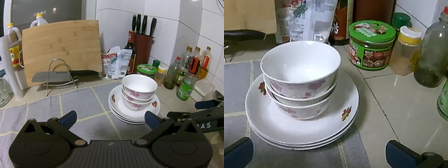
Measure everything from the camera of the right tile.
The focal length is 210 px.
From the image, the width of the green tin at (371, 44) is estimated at 93 millimetres.
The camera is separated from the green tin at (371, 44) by 394 millimetres.
